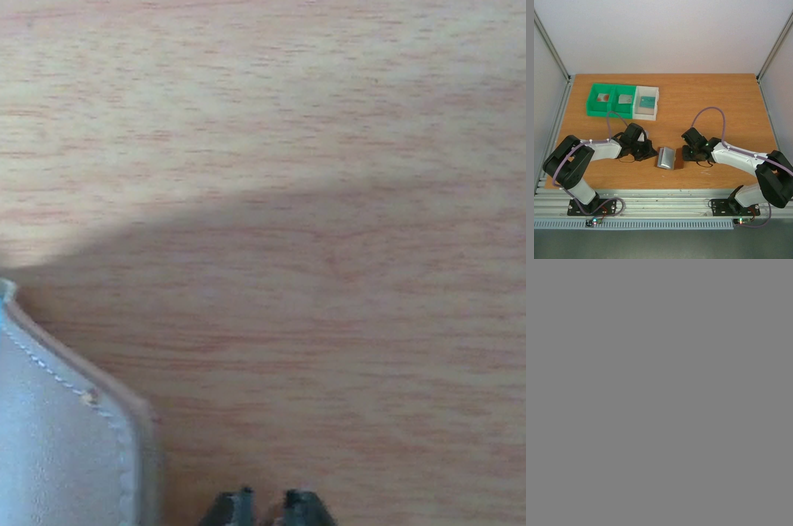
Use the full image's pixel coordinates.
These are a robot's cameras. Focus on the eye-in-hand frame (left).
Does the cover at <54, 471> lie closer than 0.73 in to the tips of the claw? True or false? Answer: False.
